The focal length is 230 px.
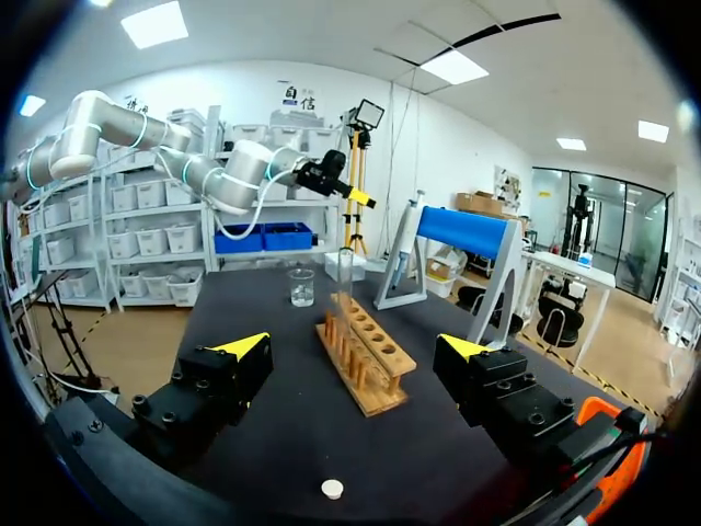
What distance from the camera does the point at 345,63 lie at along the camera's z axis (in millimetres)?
1983

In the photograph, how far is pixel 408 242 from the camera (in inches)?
19.59

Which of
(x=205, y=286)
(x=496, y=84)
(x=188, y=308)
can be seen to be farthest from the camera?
(x=496, y=84)

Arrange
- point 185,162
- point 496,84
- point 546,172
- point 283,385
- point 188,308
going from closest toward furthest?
point 283,385 < point 185,162 < point 188,308 < point 496,84 < point 546,172

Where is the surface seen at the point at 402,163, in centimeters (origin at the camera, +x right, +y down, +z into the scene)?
(61.6, -120.2, 281.3)

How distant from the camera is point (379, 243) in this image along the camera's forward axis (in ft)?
9.707

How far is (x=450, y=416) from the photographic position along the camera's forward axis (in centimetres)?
25.3

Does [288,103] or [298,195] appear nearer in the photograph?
[298,195]

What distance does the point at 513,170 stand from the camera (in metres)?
3.932

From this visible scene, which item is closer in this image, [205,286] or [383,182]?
[205,286]

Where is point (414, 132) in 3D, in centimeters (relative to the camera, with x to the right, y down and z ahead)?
(80.8, -168.9, 276.2)

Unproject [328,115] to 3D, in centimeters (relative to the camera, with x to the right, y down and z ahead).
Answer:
(-30.8, -158.3, 225.6)

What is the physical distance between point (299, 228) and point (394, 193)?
1350 mm

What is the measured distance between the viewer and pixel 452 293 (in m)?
2.482

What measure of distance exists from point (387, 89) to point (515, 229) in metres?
3.023

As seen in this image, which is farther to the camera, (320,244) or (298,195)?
(320,244)

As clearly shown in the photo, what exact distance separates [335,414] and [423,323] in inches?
12.47

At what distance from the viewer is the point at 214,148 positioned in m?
1.462

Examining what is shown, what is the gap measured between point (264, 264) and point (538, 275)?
415.3 centimetres

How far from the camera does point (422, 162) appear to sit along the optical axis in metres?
2.936

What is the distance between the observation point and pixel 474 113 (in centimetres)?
295.2

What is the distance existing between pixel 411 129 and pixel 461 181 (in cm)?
123.8

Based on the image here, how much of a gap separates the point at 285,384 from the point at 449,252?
3.205 meters
